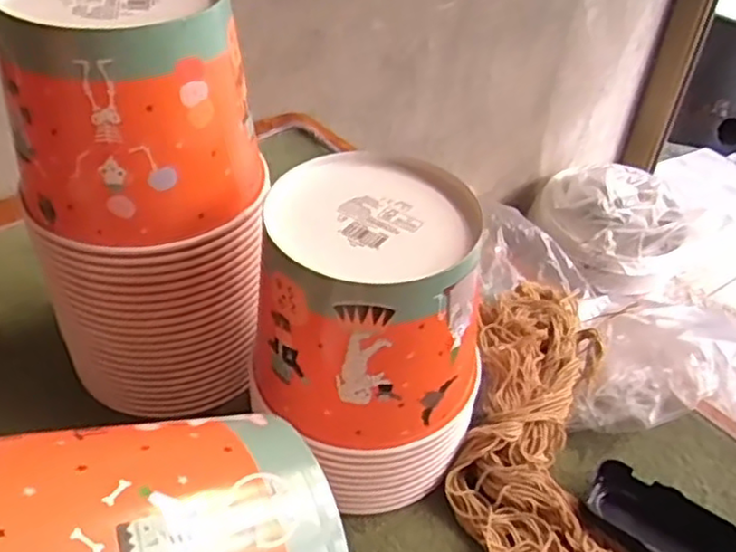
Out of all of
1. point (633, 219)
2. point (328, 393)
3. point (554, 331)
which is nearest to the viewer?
point (328, 393)

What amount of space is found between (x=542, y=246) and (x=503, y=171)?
0.743 metres

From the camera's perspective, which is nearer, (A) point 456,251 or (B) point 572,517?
(A) point 456,251

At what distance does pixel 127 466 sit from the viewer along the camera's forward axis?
27.0 cm

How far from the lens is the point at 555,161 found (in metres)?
1.463

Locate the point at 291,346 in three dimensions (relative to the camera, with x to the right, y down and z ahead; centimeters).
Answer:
(-4.6, 4.2, 41.0)

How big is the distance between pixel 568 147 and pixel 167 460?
1354 millimetres

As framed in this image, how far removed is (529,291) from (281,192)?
276 millimetres

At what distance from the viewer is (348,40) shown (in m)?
0.927

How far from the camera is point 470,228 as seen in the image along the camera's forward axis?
40.8 centimetres

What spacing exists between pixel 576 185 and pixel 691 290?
65.4 centimetres

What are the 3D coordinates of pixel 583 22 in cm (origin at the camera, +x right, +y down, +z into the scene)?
(40.2, -47.5, 124.8)

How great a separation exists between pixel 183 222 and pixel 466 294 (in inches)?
7.17

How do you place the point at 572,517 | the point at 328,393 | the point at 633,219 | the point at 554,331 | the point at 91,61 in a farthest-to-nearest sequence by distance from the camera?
the point at 633,219, the point at 554,331, the point at 572,517, the point at 328,393, the point at 91,61

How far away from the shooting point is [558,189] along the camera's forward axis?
1.322 m

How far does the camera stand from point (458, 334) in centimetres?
41.5

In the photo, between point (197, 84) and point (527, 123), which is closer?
point (197, 84)

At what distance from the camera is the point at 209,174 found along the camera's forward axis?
431 mm

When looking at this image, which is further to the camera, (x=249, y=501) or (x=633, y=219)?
(x=633, y=219)

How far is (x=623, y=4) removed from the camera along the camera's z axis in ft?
4.240

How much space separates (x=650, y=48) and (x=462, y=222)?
128.1 cm

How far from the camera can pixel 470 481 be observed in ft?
1.615

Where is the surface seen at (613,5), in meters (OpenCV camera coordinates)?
(0.468, -0.516, 1.272)
